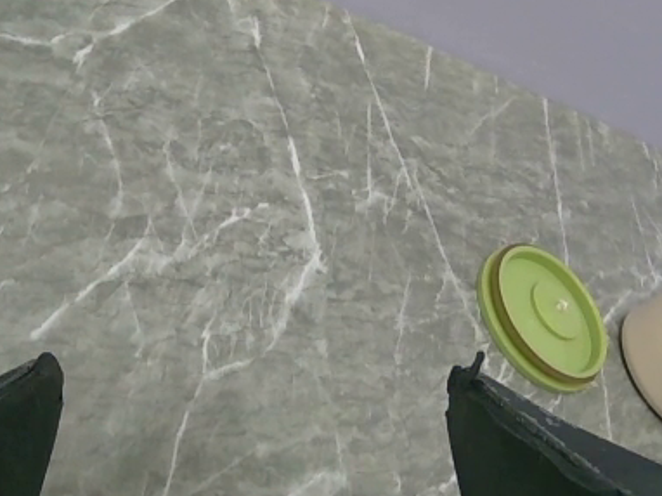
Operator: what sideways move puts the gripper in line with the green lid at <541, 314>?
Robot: Just about 7.4 inches right.
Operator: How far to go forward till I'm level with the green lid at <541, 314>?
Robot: About 8.5 inches.
